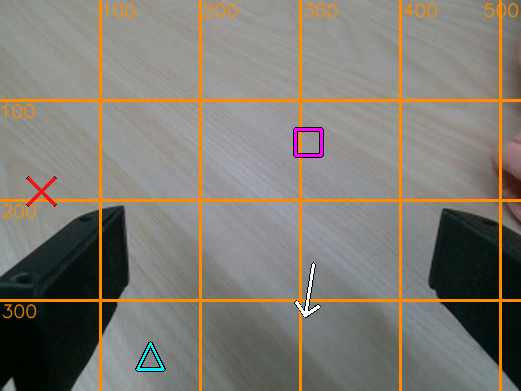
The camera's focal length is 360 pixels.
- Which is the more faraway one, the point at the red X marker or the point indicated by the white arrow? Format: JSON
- {"result": "point at the red X marker"}
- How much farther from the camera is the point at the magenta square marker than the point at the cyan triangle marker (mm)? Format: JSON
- {"result_mm": 42}
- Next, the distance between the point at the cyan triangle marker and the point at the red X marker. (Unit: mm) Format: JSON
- {"result_mm": 95}
